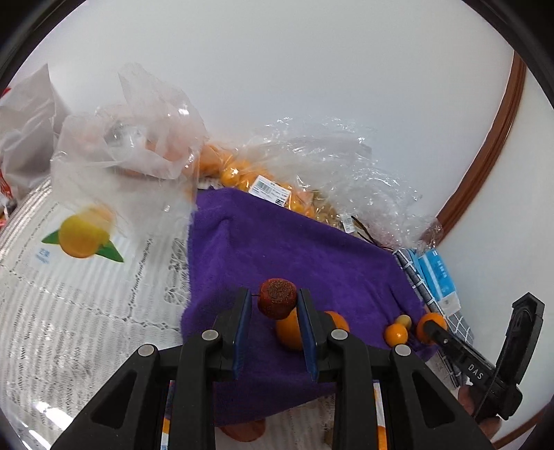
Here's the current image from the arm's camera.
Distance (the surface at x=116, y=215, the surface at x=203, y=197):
10 centimeters.
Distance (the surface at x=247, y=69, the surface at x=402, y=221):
55 centimeters.
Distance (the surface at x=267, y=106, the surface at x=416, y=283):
43 centimeters.
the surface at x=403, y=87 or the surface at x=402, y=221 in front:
The surface at x=403, y=87.
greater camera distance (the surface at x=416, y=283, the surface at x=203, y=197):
The surface at x=416, y=283.
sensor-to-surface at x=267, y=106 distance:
33 centimeters.
